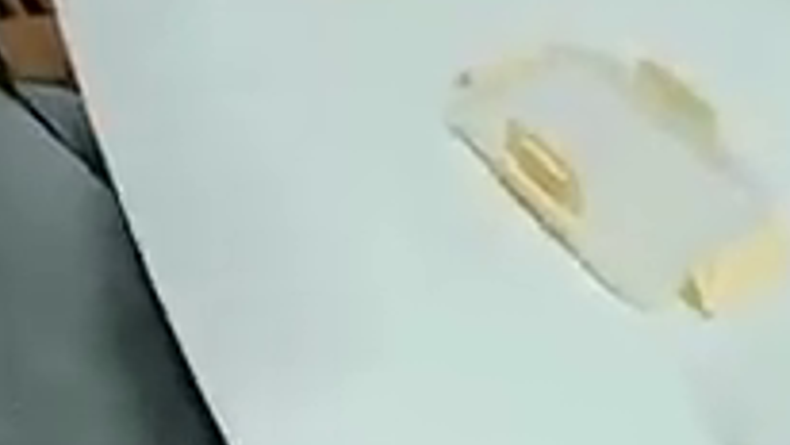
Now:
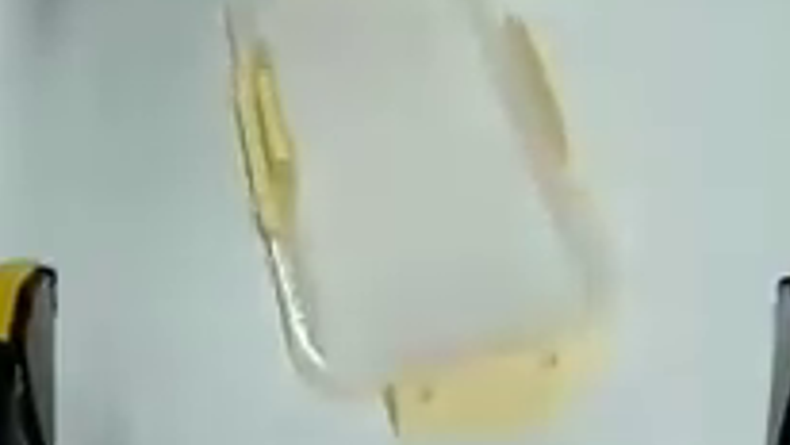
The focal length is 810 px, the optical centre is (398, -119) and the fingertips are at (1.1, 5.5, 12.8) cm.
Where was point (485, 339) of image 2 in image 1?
[723, 240]
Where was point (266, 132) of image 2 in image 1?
[543, 169]
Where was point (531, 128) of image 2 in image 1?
[678, 122]
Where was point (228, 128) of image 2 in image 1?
[495, 190]
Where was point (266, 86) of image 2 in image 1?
[529, 143]
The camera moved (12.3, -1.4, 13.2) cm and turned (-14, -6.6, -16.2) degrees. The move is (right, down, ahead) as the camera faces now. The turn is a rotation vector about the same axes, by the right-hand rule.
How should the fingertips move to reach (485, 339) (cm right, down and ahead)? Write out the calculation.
Match in image 1: (723, 240)
Lens distortion: too large to triangulate
Estimated depth: about 22.7 cm
Right of the camera: about 2.7 cm
Down from the camera: about 14.6 cm
From the fingertips = (right, down, depth) - fingertips = (2.7, 14.6, 22.7) - (1.1, 5.5, 12.8) = (1.6, 9.1, 9.9) cm
Between the fingers? no
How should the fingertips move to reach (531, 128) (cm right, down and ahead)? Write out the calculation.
Match in image 1: (678, 122)
Lens distortion: too large to triangulate
Estimated depth: about 29.3 cm
Right of the camera: about 5.0 cm
Down from the camera: about 9.3 cm
From the fingertips = (right, down, depth) - fingertips = (5.0, 9.3, 29.3) - (1.1, 5.5, 12.8) = (3.9, 3.8, 16.5) cm
Between the fingers? no
